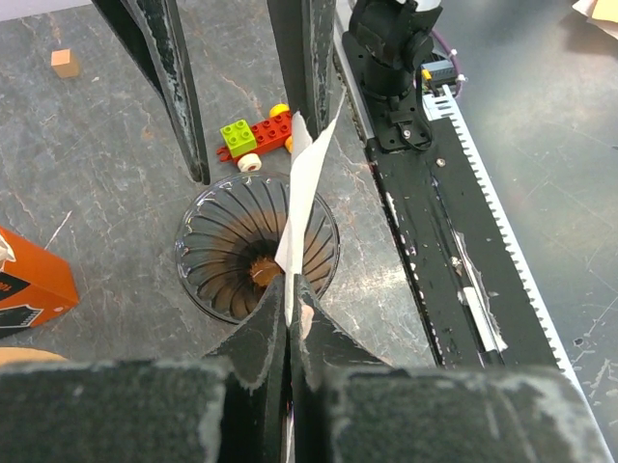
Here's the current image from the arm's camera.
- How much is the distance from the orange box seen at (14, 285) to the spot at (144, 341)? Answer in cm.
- 13.8 cm
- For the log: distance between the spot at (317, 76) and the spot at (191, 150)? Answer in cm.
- 3.9 cm
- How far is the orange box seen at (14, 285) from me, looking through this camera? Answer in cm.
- 35.9 cm
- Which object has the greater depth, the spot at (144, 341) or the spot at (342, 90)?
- the spot at (342, 90)
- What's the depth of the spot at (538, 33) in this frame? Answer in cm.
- 59.9 cm
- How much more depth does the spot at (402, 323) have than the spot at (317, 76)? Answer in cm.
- 34.0 cm
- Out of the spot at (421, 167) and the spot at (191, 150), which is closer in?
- the spot at (191, 150)
